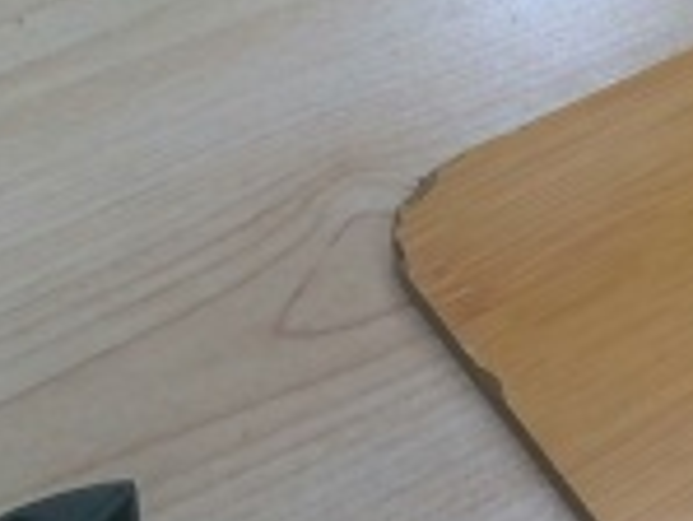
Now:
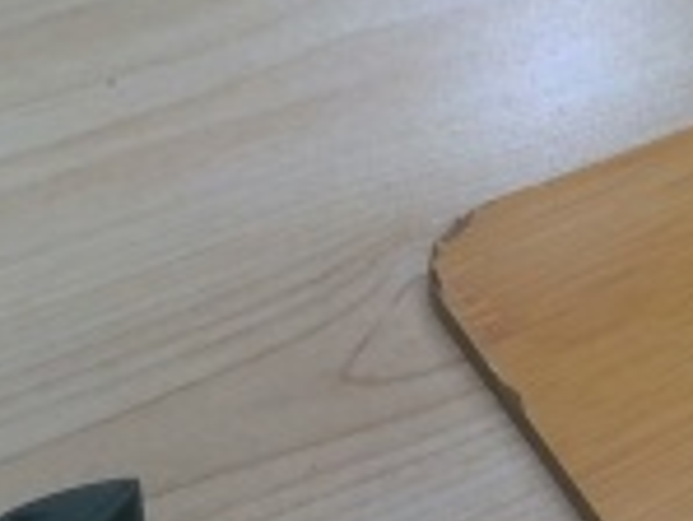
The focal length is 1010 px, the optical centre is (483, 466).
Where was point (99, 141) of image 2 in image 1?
[10, 87]
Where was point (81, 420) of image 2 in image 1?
out of view
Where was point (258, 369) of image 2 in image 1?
[184, 328]
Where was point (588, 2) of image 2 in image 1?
out of view
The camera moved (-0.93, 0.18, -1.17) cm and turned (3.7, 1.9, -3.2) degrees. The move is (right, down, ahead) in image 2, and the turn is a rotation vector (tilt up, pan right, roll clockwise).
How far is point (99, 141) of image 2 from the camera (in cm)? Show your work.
Same point in image 1: (10, 87)
Lens distortion: small
With the camera's turn undone = (10, 87) rotated by (-3.7, -1.9, 3.2) degrees = (0, 128)
Shift in x = 0 − 99 = -99 px
Pixels from centre = 0 − 483 = -483 px
Depth = (focal length × move right − pixels from centre × move ahead) / shift = (1010 × (-0.93) − (-483) × (-1.17)) / (-99) = (-939.3 − 565.11) / (-99) = -1504.41 / (-99) = 15.2 cm
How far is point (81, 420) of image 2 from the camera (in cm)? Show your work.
Same point in image 1: out of view, so can't triangulate
Depth ≈ 12.4 cm
